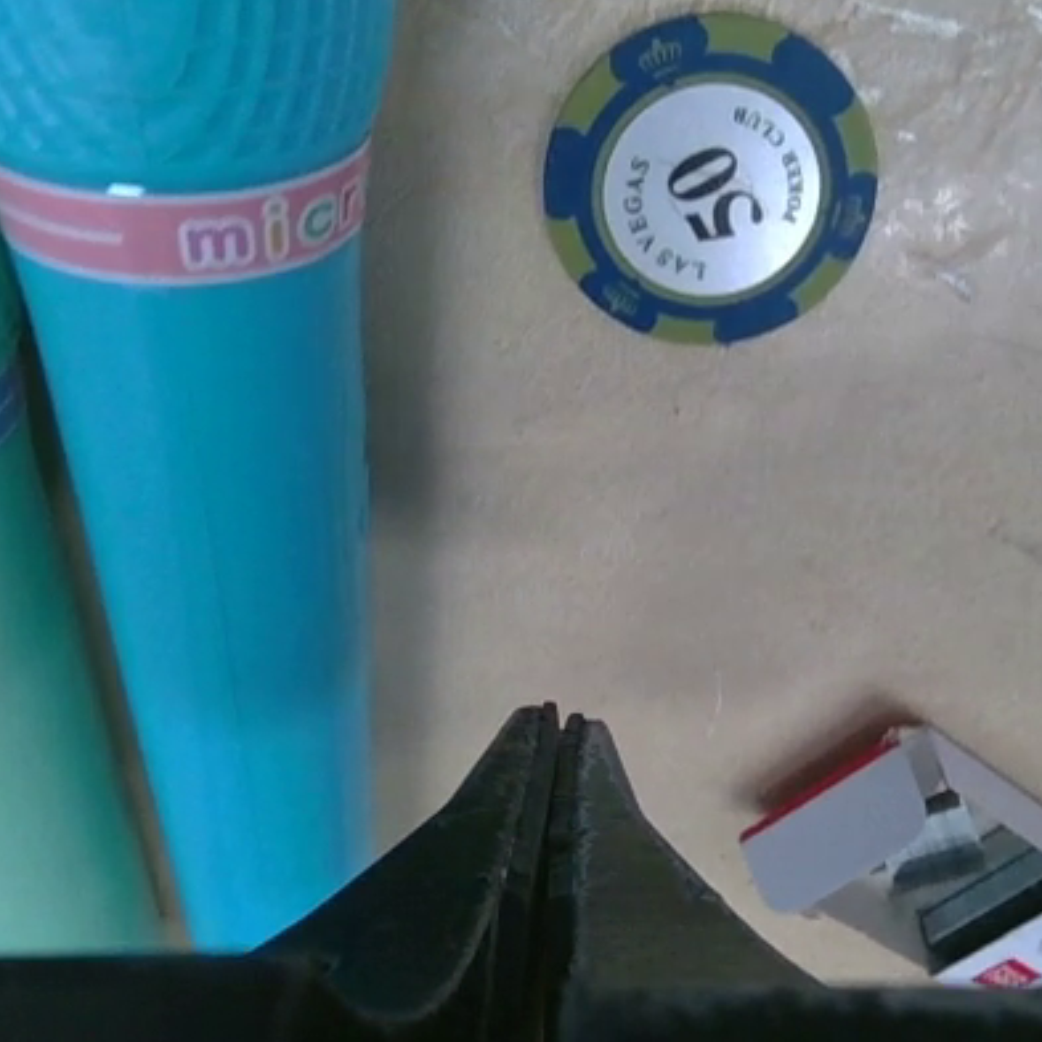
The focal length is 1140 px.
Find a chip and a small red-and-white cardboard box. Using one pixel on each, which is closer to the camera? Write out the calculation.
Chip: at (709, 165), depth ≈ 13.4 cm
Small red-and-white cardboard box: at (913, 849), depth ≈ 19.7 cm
Compare the depths: 13.4 < 19.7
Answer: chip
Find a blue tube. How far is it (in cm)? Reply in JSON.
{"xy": [155, 35], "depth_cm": 8.8}
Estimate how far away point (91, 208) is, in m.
0.099
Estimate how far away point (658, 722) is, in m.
0.193
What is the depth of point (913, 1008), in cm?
3.3
